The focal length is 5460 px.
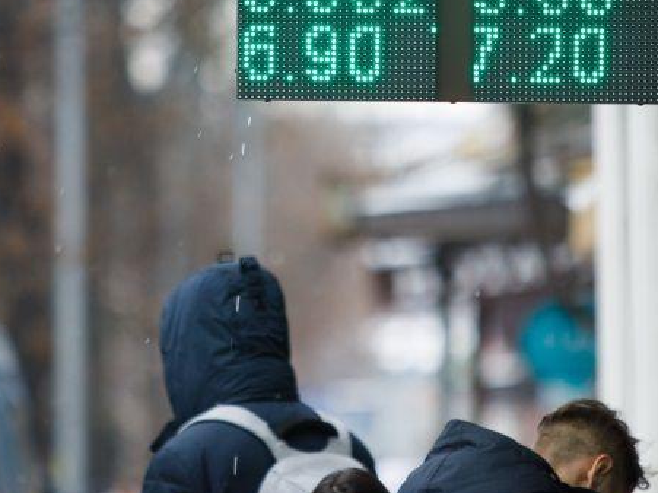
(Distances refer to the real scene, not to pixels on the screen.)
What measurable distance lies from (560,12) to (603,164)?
10.4m

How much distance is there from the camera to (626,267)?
2135 centimetres

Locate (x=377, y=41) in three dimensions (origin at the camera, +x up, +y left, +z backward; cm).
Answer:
(47, -11, -1249)

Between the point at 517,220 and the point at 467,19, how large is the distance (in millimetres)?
30392

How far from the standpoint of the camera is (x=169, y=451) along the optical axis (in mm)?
12931

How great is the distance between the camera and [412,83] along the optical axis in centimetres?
1246

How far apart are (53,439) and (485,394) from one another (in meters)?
4.88

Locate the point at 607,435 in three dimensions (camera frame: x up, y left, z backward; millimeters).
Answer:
(-395, -582, -11425)

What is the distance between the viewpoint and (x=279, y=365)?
534 inches

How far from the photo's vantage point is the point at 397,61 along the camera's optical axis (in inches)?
491

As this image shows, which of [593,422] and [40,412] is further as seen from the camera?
[40,412]

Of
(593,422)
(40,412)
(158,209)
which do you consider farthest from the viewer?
(158,209)

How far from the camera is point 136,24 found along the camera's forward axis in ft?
207

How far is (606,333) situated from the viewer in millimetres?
22444

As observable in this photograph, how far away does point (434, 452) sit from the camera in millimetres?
10965

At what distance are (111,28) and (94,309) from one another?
5662mm

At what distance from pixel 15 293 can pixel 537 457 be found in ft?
148

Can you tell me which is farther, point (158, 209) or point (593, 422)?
point (158, 209)

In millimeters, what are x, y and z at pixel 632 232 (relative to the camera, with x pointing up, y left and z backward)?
(53, -1153, -20790)

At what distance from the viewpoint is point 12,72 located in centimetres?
5368

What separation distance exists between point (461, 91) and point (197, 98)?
193ft

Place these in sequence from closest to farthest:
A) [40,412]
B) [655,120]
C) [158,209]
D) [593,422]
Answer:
[593,422], [655,120], [40,412], [158,209]

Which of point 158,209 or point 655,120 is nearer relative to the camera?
point 655,120
